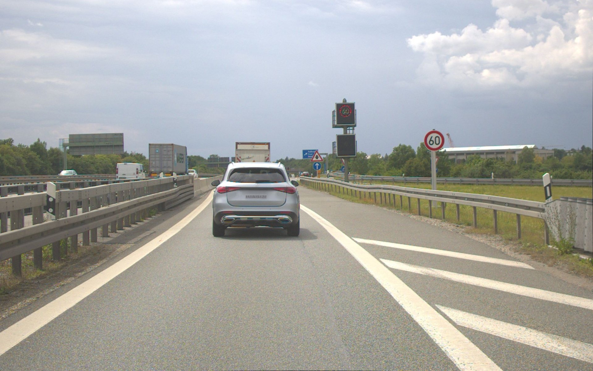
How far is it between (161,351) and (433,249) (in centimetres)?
1171

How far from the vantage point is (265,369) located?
26.6 feet

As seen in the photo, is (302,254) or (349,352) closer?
(349,352)

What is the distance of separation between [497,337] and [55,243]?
23.8 feet

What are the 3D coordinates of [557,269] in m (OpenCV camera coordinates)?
(4.02, 1.33, 16.13)

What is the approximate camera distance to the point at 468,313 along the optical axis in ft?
36.9

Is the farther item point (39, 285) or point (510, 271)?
point (510, 271)

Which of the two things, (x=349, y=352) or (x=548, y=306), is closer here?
(x=349, y=352)

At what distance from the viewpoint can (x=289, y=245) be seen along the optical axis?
69.2ft

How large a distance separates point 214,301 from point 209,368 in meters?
4.04

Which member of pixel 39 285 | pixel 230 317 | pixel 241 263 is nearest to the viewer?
pixel 230 317

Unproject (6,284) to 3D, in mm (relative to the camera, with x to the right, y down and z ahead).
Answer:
(-3709, 1308, 13619)

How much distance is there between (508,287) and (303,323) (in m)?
4.21

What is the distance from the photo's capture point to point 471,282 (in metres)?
14.2

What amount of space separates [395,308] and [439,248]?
27.8 ft

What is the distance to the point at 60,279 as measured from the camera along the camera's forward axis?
49.1ft

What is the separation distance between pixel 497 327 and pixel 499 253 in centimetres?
875

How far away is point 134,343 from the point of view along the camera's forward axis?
30.6ft

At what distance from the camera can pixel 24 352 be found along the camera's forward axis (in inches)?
350

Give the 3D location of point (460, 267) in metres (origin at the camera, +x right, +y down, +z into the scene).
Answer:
(2.56, 1.31, 16.34)

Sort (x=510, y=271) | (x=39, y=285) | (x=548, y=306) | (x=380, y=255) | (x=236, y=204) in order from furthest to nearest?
(x=236, y=204)
(x=380, y=255)
(x=510, y=271)
(x=39, y=285)
(x=548, y=306)

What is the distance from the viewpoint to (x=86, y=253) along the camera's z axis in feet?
62.2

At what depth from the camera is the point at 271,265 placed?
16.9 metres
